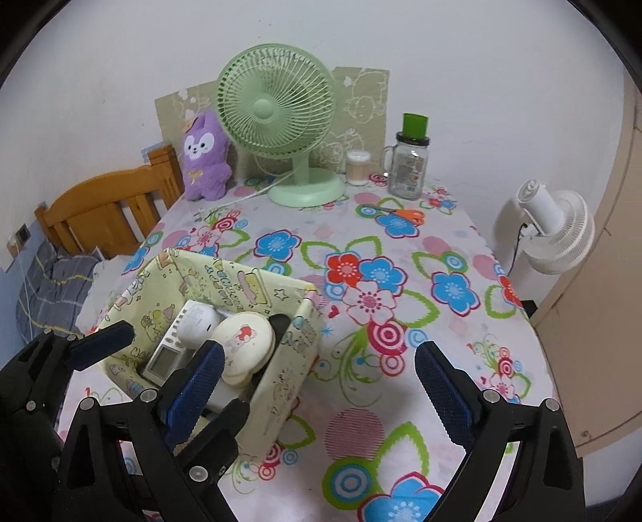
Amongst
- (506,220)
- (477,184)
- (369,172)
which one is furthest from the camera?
(506,220)

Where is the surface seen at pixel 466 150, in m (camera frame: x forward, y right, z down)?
(0.525, 0.405, -0.341)

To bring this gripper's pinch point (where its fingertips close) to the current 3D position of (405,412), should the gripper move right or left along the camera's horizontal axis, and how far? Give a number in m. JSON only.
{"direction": "right", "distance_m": 0.087}

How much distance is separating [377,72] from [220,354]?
612 mm

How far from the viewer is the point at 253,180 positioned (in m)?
0.60

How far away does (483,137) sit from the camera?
19.22 inches

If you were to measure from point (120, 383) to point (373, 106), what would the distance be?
0.66 metres

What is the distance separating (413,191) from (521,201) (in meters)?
0.36

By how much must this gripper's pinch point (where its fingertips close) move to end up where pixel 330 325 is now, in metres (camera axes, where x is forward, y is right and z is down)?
(0.162, 0.013, 0.023)

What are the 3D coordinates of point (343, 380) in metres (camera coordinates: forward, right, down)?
(0.242, 0.026, 0.110)

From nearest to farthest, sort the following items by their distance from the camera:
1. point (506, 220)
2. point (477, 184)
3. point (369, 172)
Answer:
1. point (369, 172)
2. point (477, 184)
3. point (506, 220)

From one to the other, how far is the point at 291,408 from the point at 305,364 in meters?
0.06

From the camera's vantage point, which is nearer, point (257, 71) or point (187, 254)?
point (187, 254)

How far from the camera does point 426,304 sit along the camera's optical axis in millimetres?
304

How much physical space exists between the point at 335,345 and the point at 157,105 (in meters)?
0.71

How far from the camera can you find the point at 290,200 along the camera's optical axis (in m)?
0.48

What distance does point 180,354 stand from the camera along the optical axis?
0.23m

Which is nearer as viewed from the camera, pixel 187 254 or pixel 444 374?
pixel 444 374

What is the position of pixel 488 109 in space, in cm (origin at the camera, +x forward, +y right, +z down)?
(42.5, 44.9, -43.8)

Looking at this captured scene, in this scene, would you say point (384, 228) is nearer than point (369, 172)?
Yes

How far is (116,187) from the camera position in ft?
1.79

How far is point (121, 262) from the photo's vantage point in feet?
1.60

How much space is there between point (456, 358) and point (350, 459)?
165mm

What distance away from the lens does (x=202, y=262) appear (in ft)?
0.79

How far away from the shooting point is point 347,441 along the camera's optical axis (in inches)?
7.73

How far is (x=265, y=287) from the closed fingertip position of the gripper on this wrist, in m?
0.11

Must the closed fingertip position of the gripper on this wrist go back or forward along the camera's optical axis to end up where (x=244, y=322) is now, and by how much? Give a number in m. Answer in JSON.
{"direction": "forward", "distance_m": 0.109}
